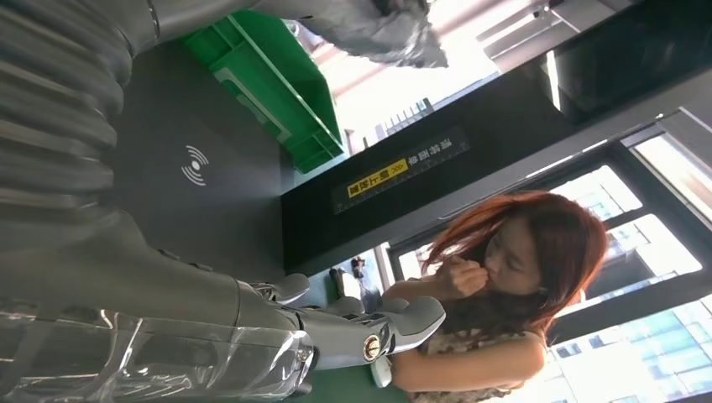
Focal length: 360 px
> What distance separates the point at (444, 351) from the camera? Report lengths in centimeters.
58.5
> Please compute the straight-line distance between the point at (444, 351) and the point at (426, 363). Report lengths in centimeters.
4.2
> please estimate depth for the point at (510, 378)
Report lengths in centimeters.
54.8
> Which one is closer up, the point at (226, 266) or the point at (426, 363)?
point at (226, 266)
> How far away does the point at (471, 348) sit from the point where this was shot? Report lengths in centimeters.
57.8
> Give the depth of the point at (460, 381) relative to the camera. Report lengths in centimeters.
55.5
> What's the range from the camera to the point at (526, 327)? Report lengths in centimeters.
58.0
